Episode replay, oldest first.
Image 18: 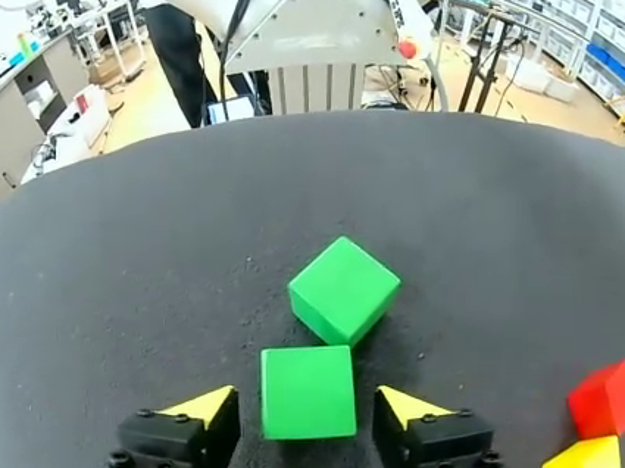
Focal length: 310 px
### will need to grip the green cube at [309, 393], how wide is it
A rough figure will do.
I'd put it at 29 mm.

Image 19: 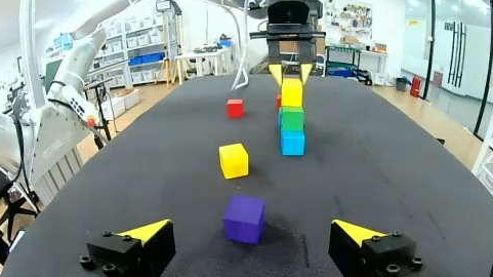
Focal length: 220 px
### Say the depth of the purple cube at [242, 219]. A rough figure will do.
Around 168 mm.

